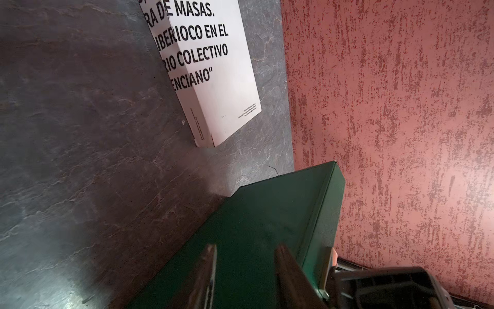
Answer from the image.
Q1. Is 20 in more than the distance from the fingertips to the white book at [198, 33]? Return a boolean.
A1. true

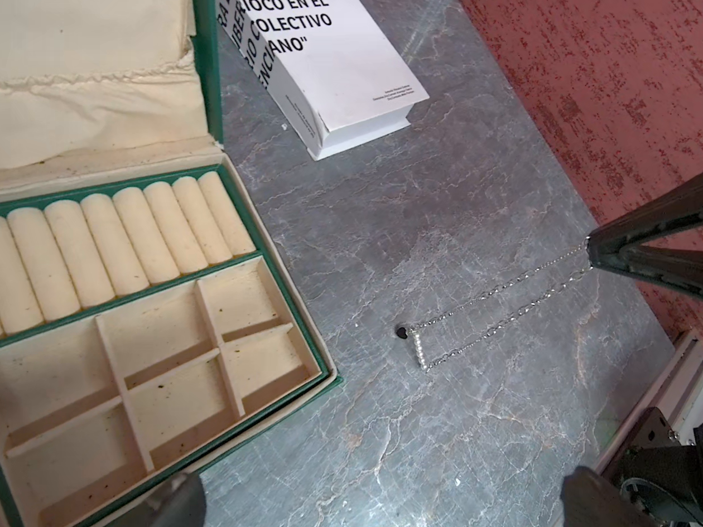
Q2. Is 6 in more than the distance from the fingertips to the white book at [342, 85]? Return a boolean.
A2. false

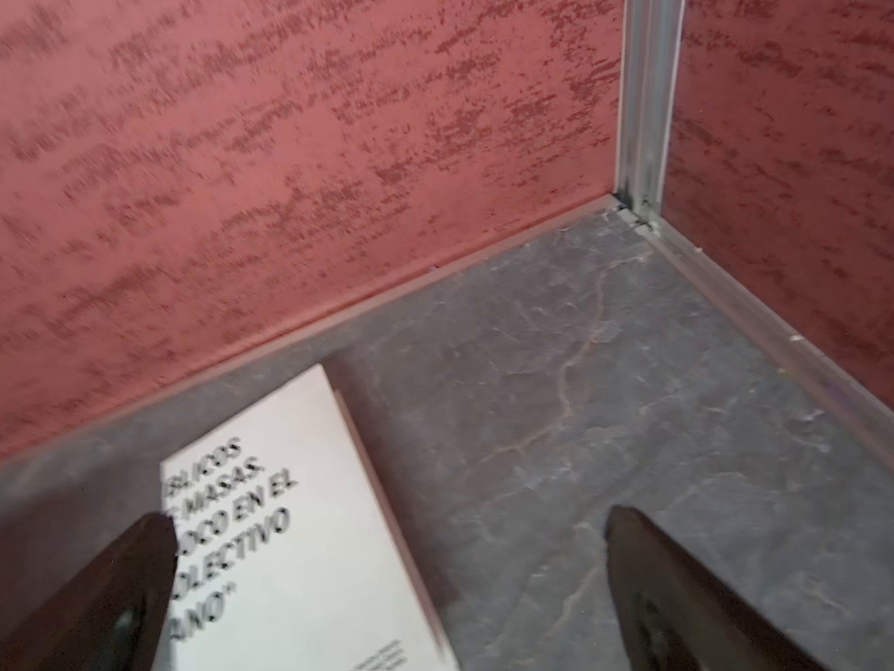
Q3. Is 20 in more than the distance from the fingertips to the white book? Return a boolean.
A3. true

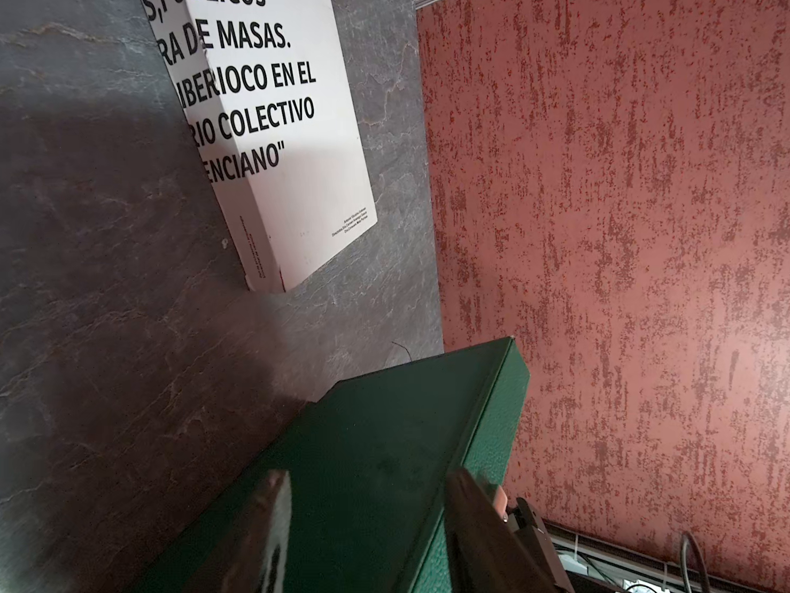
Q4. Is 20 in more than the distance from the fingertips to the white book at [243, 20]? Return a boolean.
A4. true

